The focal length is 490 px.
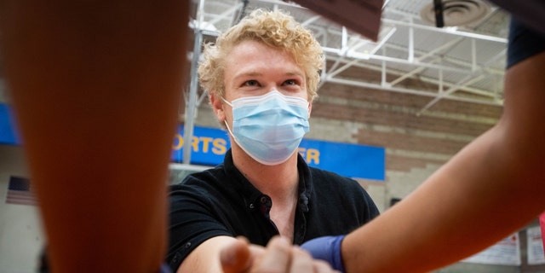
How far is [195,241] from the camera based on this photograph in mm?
1004

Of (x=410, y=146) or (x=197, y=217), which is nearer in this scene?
(x=197, y=217)

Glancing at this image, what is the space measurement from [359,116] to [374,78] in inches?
33.8

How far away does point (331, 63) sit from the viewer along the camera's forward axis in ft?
28.9

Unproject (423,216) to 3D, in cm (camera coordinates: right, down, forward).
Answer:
(21, 11, 67)

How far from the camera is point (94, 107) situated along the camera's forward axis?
35 centimetres

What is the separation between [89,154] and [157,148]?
0.05 meters

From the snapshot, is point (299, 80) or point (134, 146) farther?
point (299, 80)

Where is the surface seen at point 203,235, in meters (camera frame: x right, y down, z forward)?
(-0.14, 0.20, 1.00)

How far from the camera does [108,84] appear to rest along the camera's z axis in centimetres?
36

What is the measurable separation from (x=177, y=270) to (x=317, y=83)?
35.2 inches

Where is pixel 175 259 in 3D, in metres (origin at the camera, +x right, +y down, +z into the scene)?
(-0.20, 0.26, 1.02)

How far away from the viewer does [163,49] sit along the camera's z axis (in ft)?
1.22

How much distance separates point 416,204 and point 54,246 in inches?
18.8

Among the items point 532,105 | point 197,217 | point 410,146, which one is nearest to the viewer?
point 532,105

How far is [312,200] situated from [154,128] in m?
1.06

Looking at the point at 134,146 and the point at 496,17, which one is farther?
the point at 496,17

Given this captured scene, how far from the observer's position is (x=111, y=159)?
371 mm

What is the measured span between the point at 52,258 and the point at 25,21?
7.5 inches

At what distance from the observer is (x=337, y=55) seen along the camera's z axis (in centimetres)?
840

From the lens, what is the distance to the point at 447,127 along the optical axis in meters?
9.05

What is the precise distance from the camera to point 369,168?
6.95 m

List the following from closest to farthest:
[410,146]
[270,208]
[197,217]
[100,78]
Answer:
[100,78], [197,217], [270,208], [410,146]
